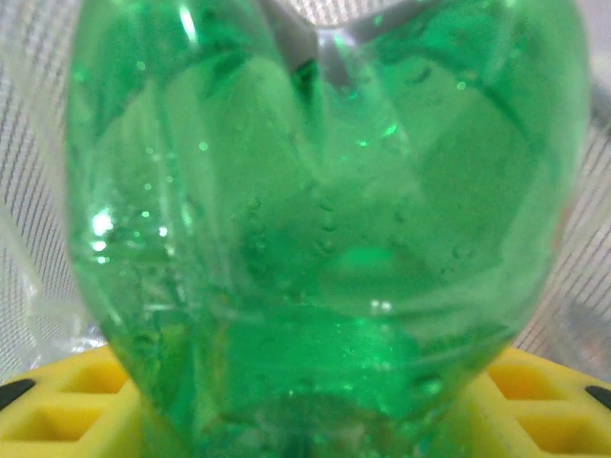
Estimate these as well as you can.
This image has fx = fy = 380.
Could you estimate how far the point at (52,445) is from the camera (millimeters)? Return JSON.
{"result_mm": 49}

